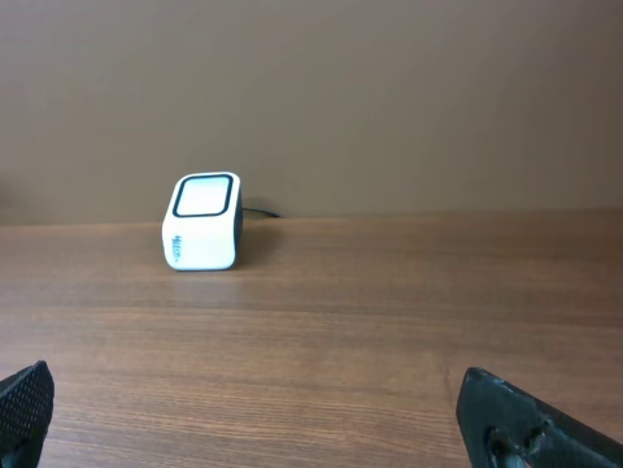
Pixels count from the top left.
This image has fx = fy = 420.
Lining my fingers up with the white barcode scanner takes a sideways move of 7 cm left.
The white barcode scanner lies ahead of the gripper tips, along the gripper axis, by 40 cm.
